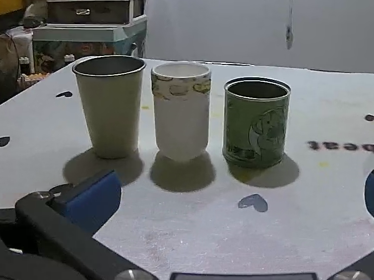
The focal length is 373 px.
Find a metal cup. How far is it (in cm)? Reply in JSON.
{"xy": [109, 106], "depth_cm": 37.7}
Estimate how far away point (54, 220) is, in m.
0.080
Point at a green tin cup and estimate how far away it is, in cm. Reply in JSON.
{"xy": [256, 122], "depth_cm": 38.8}
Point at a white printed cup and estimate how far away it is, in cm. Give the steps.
Position in the image: (180, 111)
Edge pixels: (180, 62), (180, 163)
Size in the image = 163 - 62 = 101 px
Actual size: about 11.3 cm
Distance = focal length * actual size / size in the image = 373 * 11.3 / 101 = 41.7 cm
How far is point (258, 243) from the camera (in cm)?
28.9
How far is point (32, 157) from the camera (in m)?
0.385
